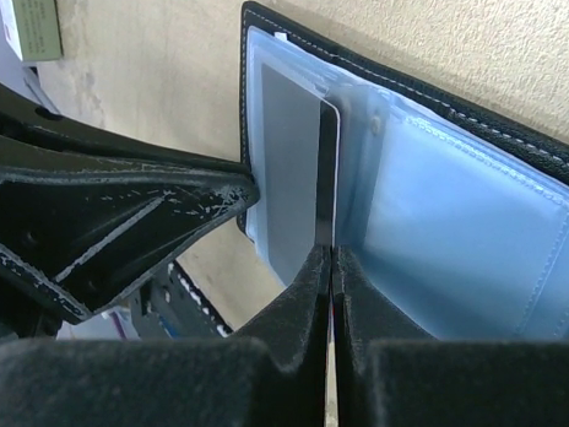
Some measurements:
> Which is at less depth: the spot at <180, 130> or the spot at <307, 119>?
spot at <307, 119>
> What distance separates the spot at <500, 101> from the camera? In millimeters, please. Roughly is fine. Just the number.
108
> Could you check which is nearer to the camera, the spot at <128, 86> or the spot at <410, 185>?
spot at <410, 185>
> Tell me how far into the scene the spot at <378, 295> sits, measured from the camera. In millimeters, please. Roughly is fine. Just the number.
101
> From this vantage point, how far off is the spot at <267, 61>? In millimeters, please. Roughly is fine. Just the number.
166
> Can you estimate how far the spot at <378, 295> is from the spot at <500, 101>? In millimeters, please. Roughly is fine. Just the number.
54
